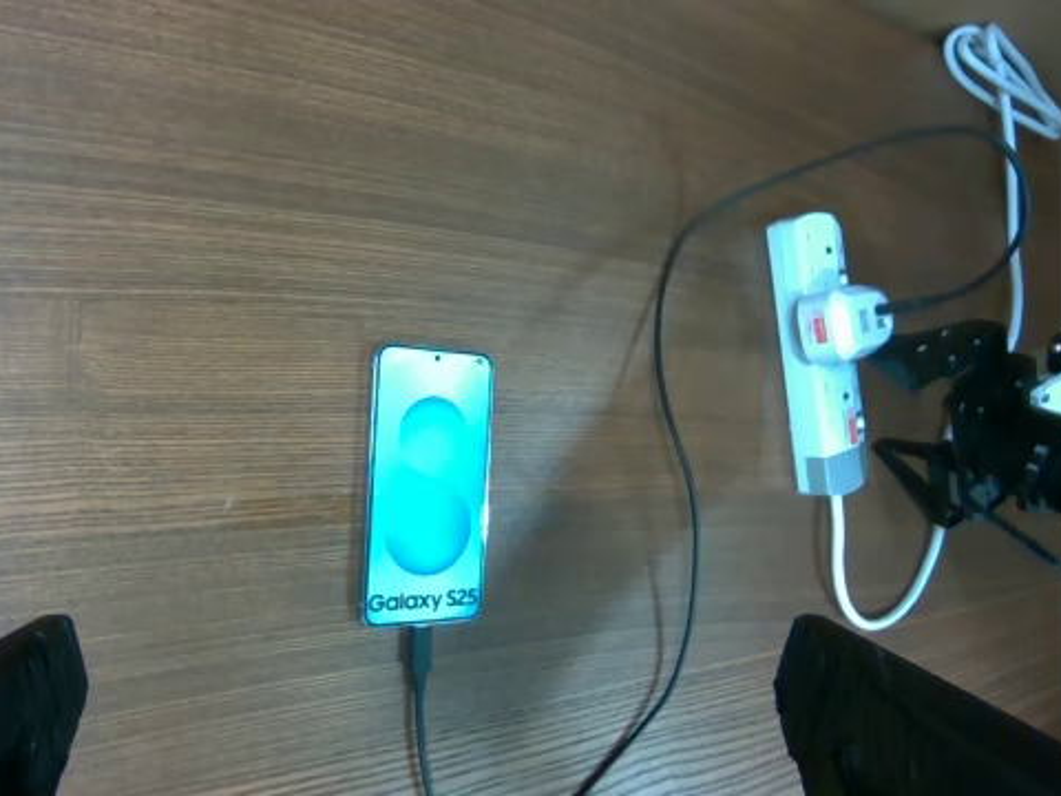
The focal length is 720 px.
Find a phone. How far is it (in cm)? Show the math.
Position in the image: (432, 385)
Opposite edges: (421, 622), (435, 351)
Apparent span = √((435 - 421)² + (622 - 351)²) = 271 px
True span ≈ 14.4 cm
Distance from the camera = focal length × true span / apparent span = 720 × 14.4 / 271 = 38.3 cm
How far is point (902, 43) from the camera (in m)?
0.62
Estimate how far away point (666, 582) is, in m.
0.47
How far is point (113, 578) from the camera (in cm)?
31.7
